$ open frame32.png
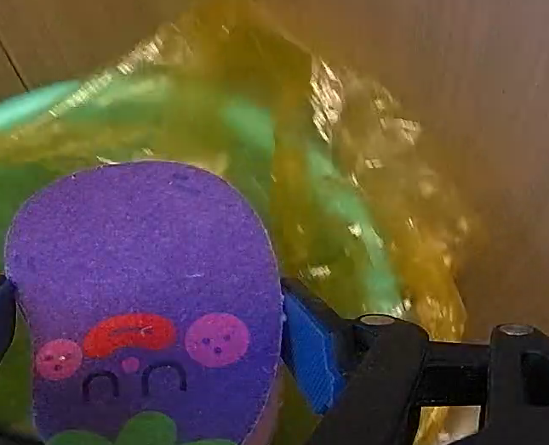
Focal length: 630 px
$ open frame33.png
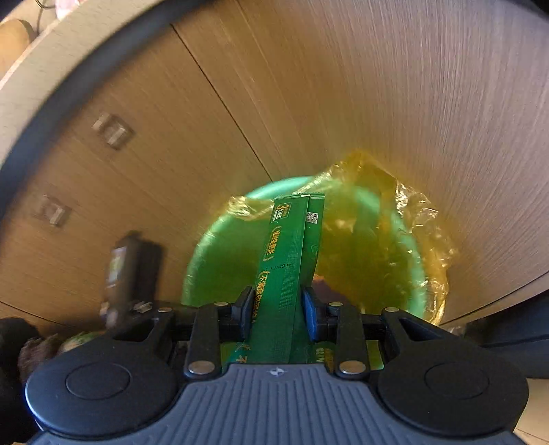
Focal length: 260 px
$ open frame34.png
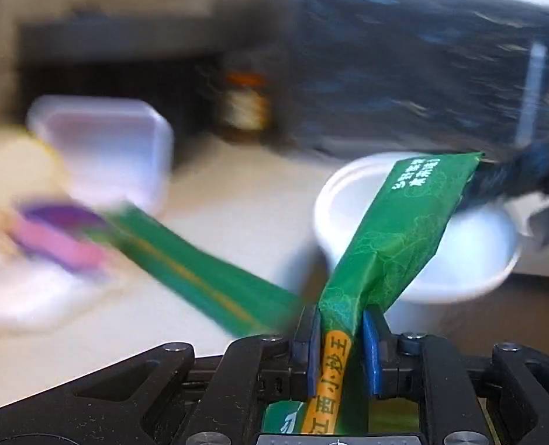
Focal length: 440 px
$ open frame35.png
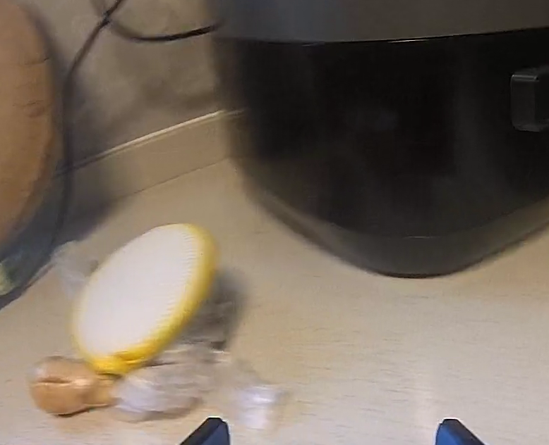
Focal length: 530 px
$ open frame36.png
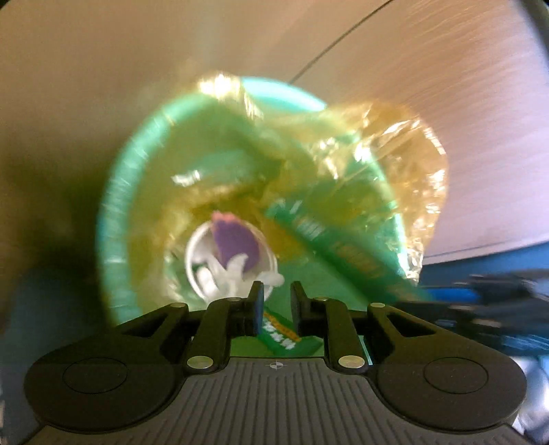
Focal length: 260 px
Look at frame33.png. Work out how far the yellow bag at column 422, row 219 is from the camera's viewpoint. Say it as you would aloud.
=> eight inches
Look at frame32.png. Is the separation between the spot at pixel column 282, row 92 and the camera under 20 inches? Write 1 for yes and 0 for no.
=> 1
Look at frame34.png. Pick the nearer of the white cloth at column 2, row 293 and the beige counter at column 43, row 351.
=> the beige counter
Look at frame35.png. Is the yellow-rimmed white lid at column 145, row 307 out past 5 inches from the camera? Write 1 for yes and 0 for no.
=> 1
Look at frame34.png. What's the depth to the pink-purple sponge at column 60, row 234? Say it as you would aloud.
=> fourteen inches
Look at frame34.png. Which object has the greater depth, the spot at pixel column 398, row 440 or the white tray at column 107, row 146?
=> the white tray at column 107, row 146
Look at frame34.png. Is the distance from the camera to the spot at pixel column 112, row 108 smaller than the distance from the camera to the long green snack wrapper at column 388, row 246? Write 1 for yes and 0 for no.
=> 0
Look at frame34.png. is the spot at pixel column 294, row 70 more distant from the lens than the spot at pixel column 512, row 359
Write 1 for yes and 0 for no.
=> 1
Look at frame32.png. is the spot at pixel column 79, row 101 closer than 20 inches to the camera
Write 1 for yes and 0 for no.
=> 1
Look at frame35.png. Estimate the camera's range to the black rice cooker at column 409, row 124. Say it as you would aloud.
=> twelve inches
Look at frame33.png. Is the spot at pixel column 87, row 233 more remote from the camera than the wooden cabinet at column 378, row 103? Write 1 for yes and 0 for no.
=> 1
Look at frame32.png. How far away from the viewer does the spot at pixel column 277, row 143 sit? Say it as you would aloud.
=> ten inches
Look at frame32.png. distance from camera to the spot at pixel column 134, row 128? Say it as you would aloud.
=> thirteen inches
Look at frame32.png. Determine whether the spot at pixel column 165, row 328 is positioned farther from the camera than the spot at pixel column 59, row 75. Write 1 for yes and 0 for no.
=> 0
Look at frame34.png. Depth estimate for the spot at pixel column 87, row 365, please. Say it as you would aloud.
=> eleven inches
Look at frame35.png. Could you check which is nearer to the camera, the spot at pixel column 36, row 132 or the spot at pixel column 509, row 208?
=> the spot at pixel column 509, row 208
